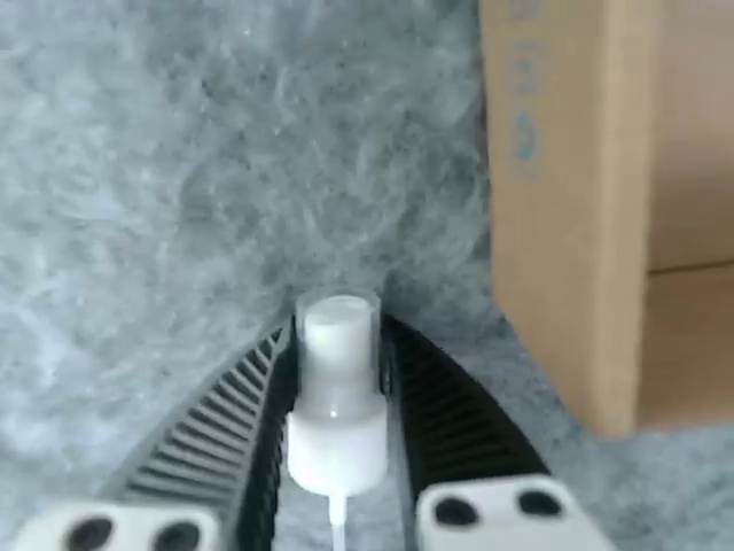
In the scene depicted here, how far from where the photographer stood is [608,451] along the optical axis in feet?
0.417

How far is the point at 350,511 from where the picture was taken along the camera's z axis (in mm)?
137

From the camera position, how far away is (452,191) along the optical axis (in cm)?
10.4

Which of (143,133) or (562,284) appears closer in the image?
(562,284)

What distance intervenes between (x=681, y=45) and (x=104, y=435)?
0.150 metres

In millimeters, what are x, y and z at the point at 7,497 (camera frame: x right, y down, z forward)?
(-94, 57, 134)

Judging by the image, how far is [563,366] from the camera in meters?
0.075

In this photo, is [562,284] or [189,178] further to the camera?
[189,178]

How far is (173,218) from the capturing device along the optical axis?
0.107m

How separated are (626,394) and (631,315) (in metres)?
0.011

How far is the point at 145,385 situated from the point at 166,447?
1.50 inches

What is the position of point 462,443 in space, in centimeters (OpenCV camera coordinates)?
(1.7, 2.8, 8.9)

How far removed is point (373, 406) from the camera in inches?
4.68

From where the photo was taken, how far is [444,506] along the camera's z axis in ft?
0.248

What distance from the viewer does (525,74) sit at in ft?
0.244

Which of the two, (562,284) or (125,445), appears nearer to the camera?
(562,284)

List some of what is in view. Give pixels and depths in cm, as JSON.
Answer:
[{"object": "cardboard box", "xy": [563, 230], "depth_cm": 6.8}]

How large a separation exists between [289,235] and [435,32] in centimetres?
4.8
